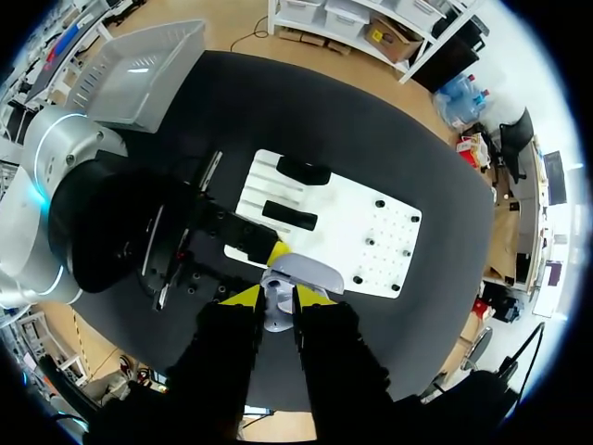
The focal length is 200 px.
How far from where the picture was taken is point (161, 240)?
0.357 ft

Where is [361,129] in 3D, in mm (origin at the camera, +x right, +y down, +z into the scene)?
(128, -145, 287)

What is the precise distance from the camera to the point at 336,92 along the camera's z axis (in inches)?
11.23

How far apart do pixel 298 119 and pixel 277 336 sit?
0.342 m

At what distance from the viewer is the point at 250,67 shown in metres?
0.274

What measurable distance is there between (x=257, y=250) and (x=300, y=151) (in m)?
0.198

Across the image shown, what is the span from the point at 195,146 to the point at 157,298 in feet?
0.745

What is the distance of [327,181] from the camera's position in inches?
9.25

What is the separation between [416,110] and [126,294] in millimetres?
1880

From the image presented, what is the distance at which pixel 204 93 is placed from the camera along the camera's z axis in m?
0.266

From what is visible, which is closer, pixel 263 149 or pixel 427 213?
pixel 263 149

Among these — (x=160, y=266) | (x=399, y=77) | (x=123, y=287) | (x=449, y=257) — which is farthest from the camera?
(x=399, y=77)

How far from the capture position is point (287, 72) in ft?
0.916

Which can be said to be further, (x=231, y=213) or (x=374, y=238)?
(x=374, y=238)

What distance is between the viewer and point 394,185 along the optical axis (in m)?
0.288

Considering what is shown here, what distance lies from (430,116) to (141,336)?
2.048 m

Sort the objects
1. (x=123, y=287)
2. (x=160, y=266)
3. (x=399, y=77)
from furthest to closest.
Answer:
(x=399, y=77) > (x=123, y=287) > (x=160, y=266)

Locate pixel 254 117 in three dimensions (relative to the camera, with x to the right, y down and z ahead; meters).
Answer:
(-0.047, -0.152, 0.273)

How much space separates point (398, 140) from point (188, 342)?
20.11 inches

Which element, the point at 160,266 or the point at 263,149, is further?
the point at 263,149

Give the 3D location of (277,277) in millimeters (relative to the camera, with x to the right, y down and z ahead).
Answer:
(-5, 38, 118)

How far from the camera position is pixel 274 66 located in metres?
0.278

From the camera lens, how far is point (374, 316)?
28.0cm
